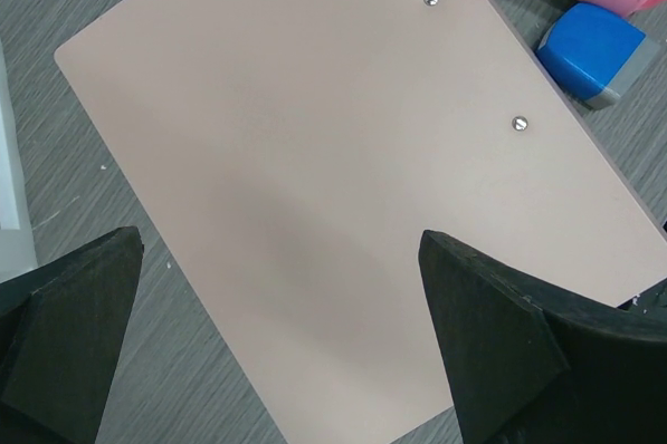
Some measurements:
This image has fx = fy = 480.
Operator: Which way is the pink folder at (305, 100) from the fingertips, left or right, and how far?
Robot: right by 1.5 centimeters
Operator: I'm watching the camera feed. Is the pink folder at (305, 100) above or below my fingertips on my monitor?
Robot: above
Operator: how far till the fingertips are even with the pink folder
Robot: ~14.0 centimeters
